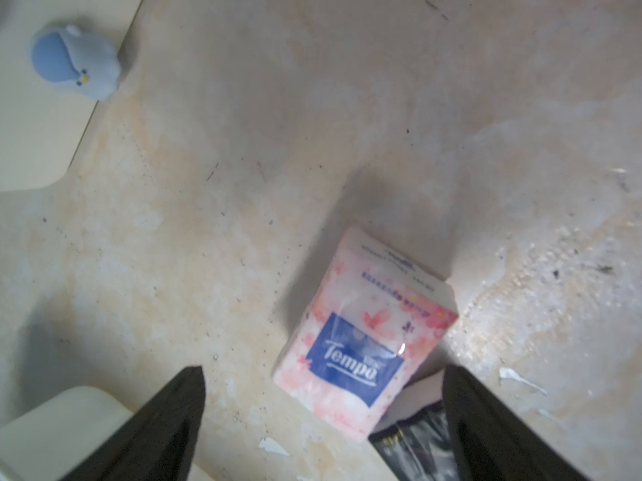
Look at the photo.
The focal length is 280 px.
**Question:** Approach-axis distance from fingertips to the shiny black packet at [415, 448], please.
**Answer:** 7 mm.

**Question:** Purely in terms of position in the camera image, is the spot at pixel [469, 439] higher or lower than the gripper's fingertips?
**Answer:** Lower.

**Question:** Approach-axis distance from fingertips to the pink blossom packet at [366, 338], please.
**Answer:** 21 mm.

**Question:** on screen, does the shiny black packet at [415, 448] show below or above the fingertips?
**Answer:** Below.

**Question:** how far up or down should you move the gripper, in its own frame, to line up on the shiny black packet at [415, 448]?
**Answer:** 49 mm down.

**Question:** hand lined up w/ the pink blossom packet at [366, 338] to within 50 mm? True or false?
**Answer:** True.

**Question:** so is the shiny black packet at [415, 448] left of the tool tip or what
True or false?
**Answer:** False.

